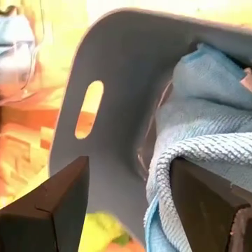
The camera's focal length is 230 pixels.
For the fingers to point right at the blue towel located at x=246, y=146, the wrist-cam view says move up.
Measured against the claw, the blue towel located at x=246, y=146 lies right.
